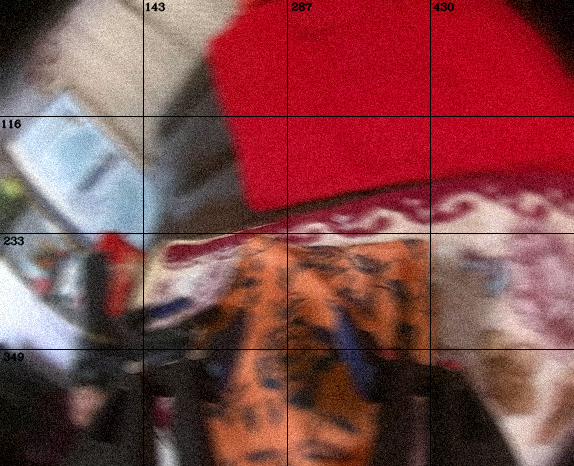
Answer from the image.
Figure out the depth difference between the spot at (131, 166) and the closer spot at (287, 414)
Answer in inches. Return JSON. {"answer_in": 31.6}
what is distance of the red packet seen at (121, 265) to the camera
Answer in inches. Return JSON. {"answer_in": 24.7}
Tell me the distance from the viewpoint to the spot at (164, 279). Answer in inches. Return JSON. {"answer_in": 25.2}
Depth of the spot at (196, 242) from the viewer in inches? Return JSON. {"answer_in": 25.1}
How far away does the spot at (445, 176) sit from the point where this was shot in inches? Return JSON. {"answer_in": 9.4}
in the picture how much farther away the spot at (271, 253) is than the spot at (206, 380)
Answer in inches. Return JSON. {"answer_in": 7.2}
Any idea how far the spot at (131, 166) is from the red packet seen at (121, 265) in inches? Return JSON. {"answer_in": 26.0}
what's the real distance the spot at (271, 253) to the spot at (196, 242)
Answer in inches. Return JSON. {"answer_in": 18.6}
